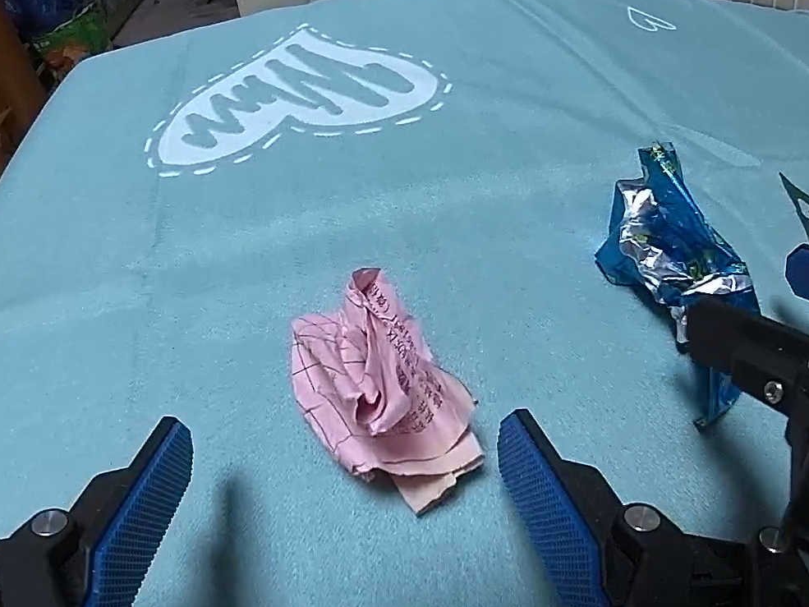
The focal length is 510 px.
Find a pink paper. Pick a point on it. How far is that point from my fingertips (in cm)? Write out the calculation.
Where the fingertips would meet: at (344, 418), depth: about 13.1 cm
Pink paper: at (374, 397), depth: about 10.6 cm
Ahead = object depth - fingertip depth = 10.6 - 13.1 = -2.5 cm
Right of the fingertips: about 0.6 cm
Down from the fingertips: about -1.1 cm
Straight-line distance = sqrt(ahead^2 + right^2 + down^2) = sqrt((-2.5)^2 + 0.6^2 + (-1.1)^2) = 2.8 cm
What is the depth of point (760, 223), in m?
0.167
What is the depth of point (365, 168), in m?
0.213
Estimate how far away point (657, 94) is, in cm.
23.3
